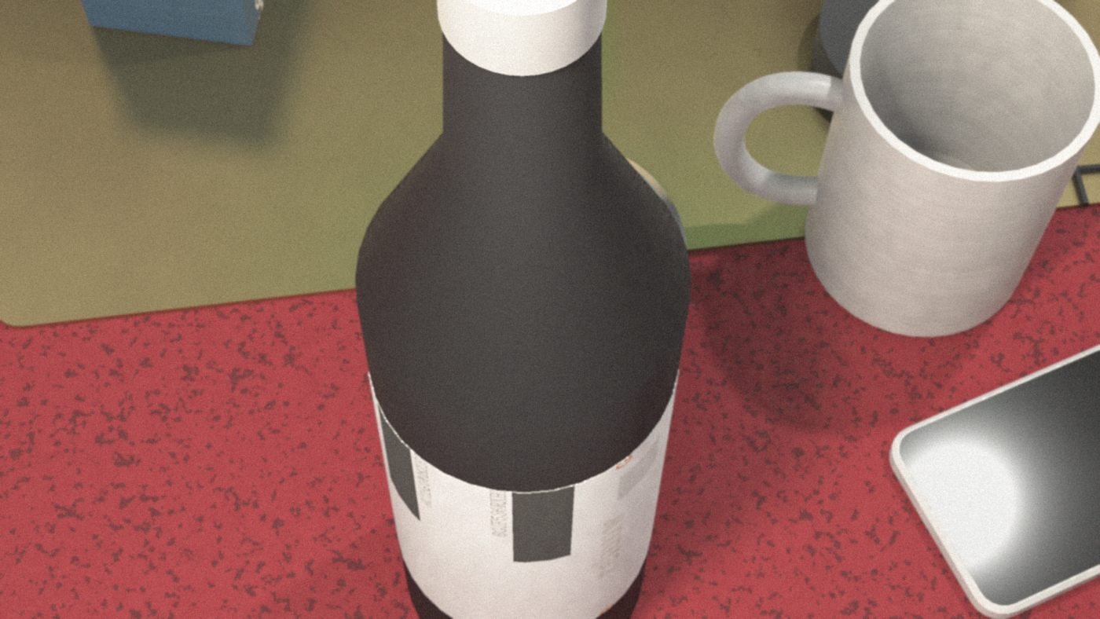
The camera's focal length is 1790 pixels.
Out of the surface at (666, 357) and the mug seen at (953, 111), which is closer in?
The surface at (666, 357) is closer.

The surface at (659, 432) is it farther from camera than the surface at (1, 582)? True or false?
False

Which one is closer up, the surface at (471, 549) or the surface at (925, 243)?
The surface at (471, 549).

Tell me the distance from the camera to the surface at (1083, 203). Report lengths in inches. Round it.
About 25 inches from the camera.

How far does the mug seen at (953, 111) sit from the surface at (666, 357)? Report lengths in inches. Round it.
About 10 inches.

Please estimate how far the surface at (471, 549) lies from the surface at (232, 168). Report lengths in inches. Round it.
They're about 9 inches apart.

